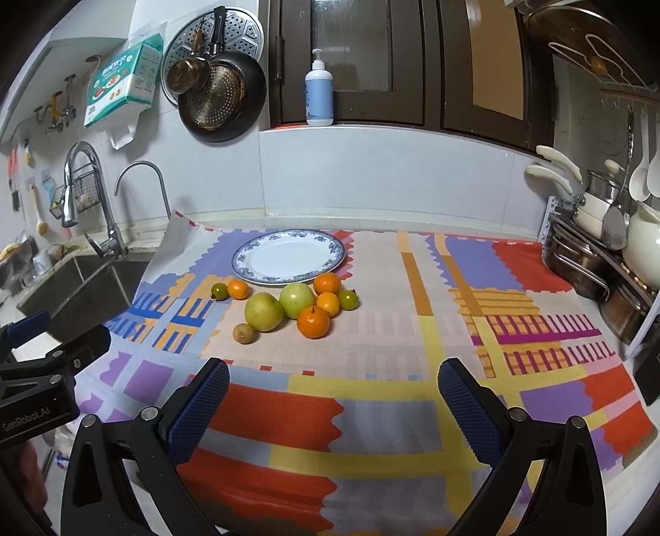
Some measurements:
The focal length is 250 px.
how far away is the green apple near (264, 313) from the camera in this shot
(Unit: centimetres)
30.1 cm
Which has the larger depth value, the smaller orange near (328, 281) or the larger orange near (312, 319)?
the smaller orange
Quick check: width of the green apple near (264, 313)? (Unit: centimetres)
5.0 cm
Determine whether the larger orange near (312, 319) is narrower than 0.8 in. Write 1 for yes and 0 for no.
0
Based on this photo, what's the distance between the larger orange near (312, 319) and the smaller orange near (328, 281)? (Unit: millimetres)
76 mm
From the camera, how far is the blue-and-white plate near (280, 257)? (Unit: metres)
0.487 m
